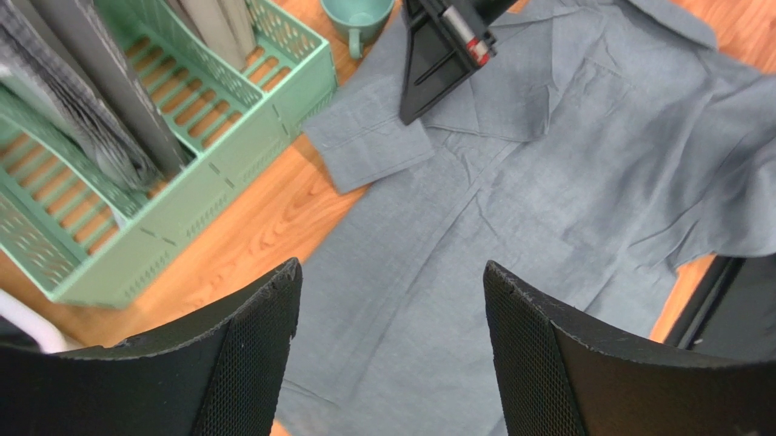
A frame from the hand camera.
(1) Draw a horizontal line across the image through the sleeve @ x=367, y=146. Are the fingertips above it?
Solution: No.
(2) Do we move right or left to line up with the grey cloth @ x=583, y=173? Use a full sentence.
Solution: In this image, the grey cloth @ x=583, y=173 sits on the gripper's right.
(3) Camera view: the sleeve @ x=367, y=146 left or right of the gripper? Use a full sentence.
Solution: The lateral correction needed for the sleeve @ x=367, y=146 is to the left.
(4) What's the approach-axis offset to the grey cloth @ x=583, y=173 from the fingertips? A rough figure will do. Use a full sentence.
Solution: To be level with the grey cloth @ x=583, y=173, the gripper must still advance 24 cm.
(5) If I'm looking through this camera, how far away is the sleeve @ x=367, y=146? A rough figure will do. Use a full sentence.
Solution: The estimated depth of the sleeve @ x=367, y=146 from the camera is 39 cm.
